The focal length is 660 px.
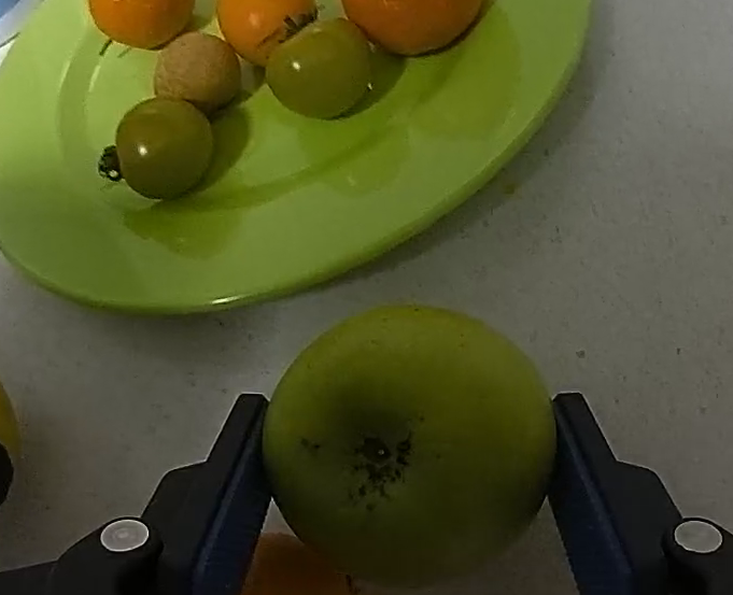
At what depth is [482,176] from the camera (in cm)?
14.9

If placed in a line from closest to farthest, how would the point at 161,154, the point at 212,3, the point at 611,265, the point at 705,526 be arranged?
the point at 705,526 → the point at 611,265 → the point at 161,154 → the point at 212,3

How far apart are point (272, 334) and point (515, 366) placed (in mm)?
81

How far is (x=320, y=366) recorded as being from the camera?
0.104 meters

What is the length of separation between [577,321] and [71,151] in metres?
0.170

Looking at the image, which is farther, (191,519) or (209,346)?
(209,346)

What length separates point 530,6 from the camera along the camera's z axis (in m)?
0.174

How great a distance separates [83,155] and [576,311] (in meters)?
0.163

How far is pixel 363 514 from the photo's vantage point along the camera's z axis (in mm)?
96

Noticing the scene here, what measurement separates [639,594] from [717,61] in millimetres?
164

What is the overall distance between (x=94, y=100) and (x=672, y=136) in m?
0.195

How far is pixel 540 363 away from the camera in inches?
5.78

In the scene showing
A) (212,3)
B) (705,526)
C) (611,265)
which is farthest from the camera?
(212,3)

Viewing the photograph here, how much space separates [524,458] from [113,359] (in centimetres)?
12.4

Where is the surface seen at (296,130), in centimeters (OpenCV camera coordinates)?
(-2.1, -4.8, 18.9)

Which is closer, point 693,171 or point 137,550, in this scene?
point 137,550

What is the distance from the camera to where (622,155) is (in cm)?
16.5

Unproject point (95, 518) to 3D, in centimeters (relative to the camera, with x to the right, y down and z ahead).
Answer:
(-7.1, 5.8, 15.6)

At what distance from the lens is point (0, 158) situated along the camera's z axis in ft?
0.671

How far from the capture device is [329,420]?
0.329 feet

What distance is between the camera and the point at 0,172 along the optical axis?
0.658 ft

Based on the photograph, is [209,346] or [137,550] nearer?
[137,550]

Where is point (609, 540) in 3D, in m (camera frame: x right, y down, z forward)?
(0.031, 0.032, 0.078)
